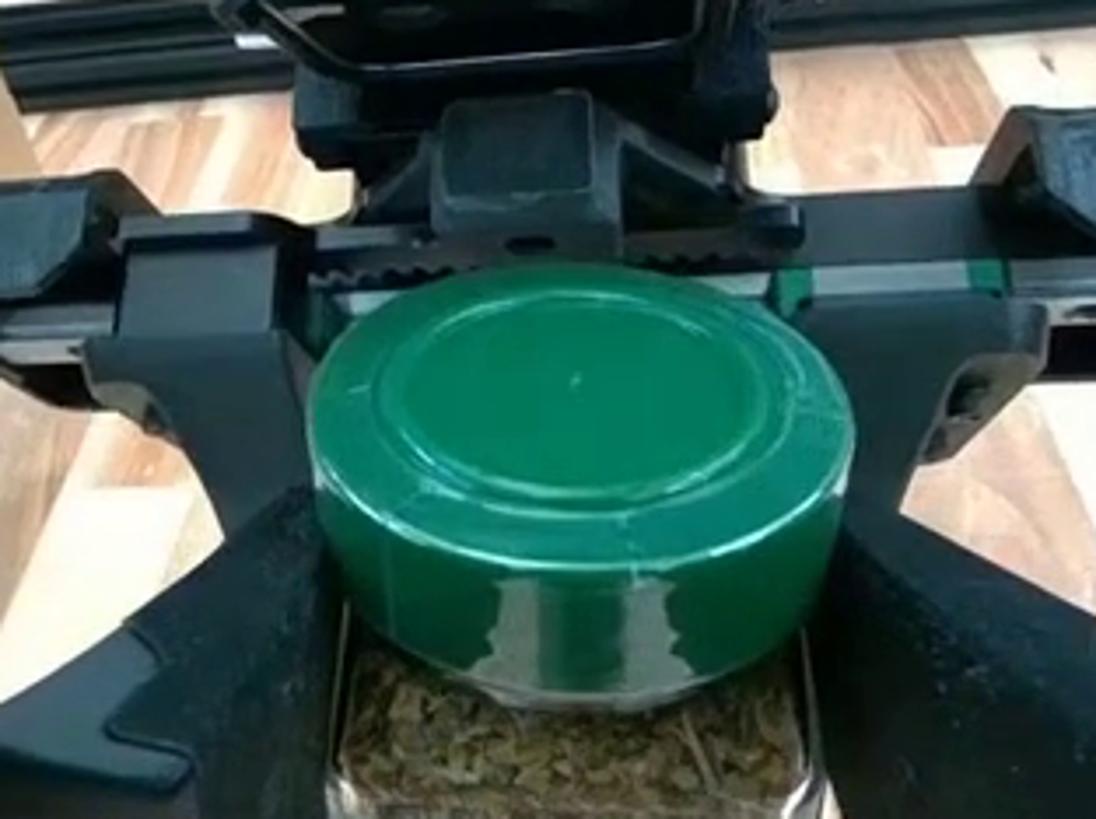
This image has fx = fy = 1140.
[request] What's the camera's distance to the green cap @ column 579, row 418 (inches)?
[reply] 3.5 in
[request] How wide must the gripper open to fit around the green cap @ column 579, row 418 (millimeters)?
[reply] 39 mm
